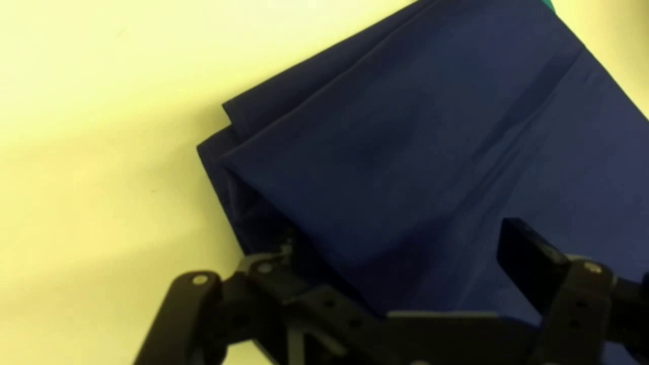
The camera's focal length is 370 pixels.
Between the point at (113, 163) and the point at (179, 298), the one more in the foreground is the point at (179, 298).
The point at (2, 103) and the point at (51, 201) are 0.055 m apart.
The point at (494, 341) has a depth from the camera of 0.087 m.
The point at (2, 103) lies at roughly 0.182 m from the camera.
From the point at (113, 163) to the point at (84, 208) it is 0.025 m.
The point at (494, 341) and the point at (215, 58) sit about 0.193 m from each other.
